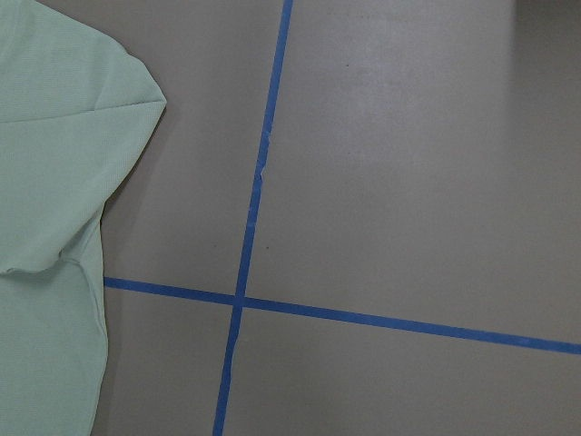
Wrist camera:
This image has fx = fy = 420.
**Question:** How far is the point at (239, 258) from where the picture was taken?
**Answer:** Approximately 42.9 centimetres.

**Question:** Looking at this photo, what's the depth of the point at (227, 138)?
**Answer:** Approximately 44.9 centimetres.

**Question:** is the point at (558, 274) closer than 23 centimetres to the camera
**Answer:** No.

